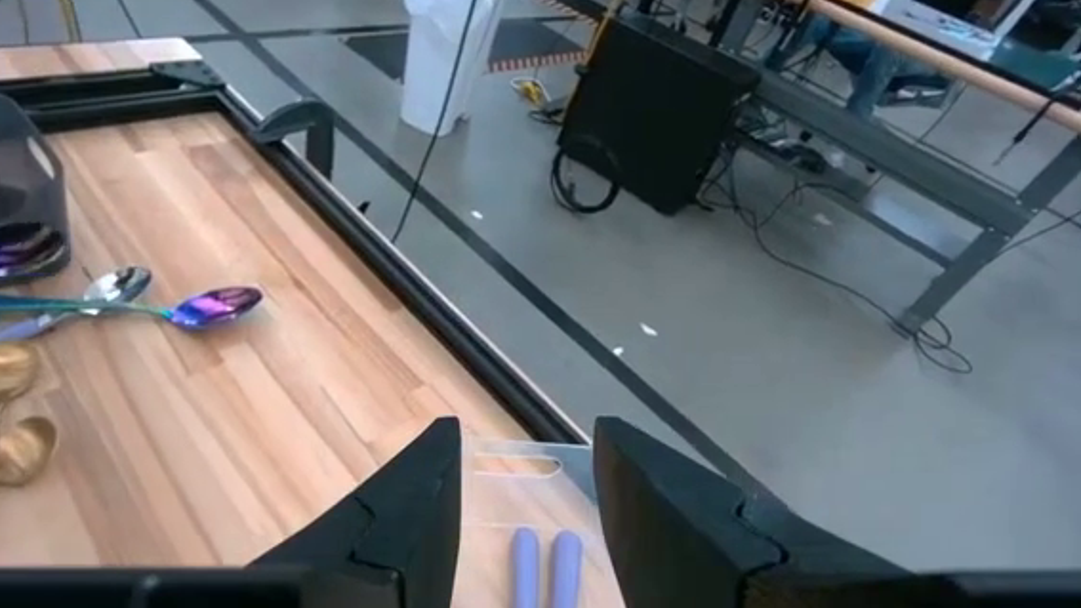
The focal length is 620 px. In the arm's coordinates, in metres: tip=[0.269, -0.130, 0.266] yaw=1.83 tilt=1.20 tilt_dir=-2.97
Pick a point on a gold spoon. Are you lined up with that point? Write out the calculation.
Gold spoon: pixel (27, 445)
Spot straight below the gripper: below the picture
Gap right in the picture ≈ -0.233 m
Gap up in the picture ≈ 0.160 m
Picture right, in the arm's axes = (cos(yaw), sin(yaw)) = (cos(1.83), sin(1.83)) = (-0.256, 0.967)
Picture up, in the arm's axes = (-sin(yaw), cos(yaw)) = (-0.967, -0.256)
Move = gap right × picture right + gap up × picture up = -0.233 × (-0.256, 0.967) + 0.160 × (-0.967, -0.256) = (-0.095, -0.266) m
Target = tip + move = (0.269, -0.130) + (-0.095, -0.266) = (0.174, -0.396) m
Distance to move = √((-0.095)² + (-0.266)²) = 0.282 m
Lined up (within 0.02 m)? 0.282 ≥ 0.02, so no
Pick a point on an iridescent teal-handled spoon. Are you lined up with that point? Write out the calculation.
Iridescent teal-handled spoon: pixel (218, 307)
Spot straight below the gripper: below the picture
Gap right in the picture ≈ -0.158 m
Gap up in the picture ≈ 0.286 m
Picture right, in the arm's axes = (cos(yaw), sin(yaw)) = (cos(1.83), sin(1.83)) = (-0.256, 0.967)
Picture up, in the arm's axes = (-sin(yaw), cos(yaw)) = (-0.967, -0.256)
Move = gap right × picture right + gap up × picture up = -0.158 × (-0.256, 0.967) + 0.286 × (-0.967, -0.256) = (-0.236, -0.226) m
Target = tip + move = (0.269, -0.130) + (-0.236, -0.226) = (0.033, -0.356) m
Distance to move = √((-0.236)² + (-0.226)²) = 0.327 m
Lined up (within 0.02 m)? 0.327 ≥ 0.02, so no
